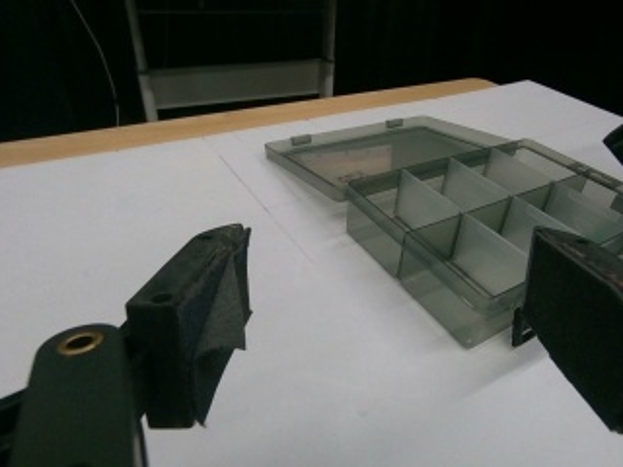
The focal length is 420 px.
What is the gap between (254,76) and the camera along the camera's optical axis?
170.5 cm

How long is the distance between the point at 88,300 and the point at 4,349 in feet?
0.142

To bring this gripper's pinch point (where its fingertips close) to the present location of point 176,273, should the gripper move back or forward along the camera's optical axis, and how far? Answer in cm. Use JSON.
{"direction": "back", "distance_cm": 3.6}

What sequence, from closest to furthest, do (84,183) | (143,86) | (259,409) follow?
(259,409) < (84,183) < (143,86)

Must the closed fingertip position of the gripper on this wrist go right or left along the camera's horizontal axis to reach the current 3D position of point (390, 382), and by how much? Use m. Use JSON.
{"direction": "right", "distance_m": 0.021}

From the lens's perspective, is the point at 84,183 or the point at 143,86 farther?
the point at 143,86

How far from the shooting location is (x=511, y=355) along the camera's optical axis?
8.84 inches

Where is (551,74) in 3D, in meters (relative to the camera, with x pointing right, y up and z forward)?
(0.685, 0.452, 1.146)

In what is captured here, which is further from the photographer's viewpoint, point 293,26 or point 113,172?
point 293,26

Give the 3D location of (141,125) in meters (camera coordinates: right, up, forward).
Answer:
(-0.194, 0.124, 0.501)

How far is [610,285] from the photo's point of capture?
0.229 ft

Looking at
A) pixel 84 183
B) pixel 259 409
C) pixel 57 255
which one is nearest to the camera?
pixel 259 409

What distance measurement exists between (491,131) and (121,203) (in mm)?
398

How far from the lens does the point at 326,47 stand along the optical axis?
1.719 metres

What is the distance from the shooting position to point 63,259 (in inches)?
11.03

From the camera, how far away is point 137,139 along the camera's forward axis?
0.465m

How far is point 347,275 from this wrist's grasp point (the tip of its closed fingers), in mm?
164

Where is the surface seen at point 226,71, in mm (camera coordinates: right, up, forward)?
(-324, 629, 1665)

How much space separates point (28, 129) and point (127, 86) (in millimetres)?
349

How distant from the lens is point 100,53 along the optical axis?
58.98 inches

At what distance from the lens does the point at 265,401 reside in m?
0.201

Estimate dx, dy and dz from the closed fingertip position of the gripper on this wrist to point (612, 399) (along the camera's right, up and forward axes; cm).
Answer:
(3.4, -2.1, -4.3)

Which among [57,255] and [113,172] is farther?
[113,172]

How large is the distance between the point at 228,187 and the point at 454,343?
0.220 m

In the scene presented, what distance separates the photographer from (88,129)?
5.377ft

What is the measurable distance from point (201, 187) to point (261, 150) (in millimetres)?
86

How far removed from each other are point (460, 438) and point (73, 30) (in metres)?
1.699
